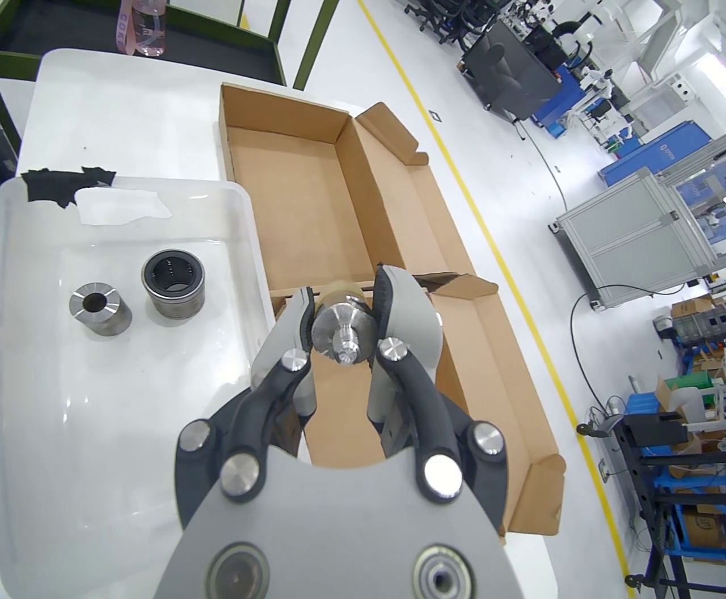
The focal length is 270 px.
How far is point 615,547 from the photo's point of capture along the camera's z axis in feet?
4.459

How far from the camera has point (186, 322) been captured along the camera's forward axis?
304 mm

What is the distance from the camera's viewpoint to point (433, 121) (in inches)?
86.31

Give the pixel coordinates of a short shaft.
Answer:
[343,338]

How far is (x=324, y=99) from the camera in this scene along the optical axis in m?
0.568

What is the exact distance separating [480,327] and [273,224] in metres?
0.421

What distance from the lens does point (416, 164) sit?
0.635m

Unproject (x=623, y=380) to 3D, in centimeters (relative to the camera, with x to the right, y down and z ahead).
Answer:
(232.3, 79.9, 214.4)

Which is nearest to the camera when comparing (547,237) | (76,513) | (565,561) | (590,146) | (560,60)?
(76,513)

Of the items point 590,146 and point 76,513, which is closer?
point 76,513

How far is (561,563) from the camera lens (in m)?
1.138

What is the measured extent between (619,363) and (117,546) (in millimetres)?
3289

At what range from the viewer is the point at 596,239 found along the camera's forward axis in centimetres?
230.8

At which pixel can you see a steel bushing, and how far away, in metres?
[100, 310], 0.243 metres

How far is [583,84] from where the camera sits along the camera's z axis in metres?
3.428

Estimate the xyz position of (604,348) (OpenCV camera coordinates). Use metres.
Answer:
(2.155, 0.518, 2.173)

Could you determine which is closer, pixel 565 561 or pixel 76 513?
pixel 76 513

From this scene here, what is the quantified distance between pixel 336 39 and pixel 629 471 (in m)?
3.596

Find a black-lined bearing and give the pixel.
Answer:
[172,285]

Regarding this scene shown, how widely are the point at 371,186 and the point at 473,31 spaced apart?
4503mm
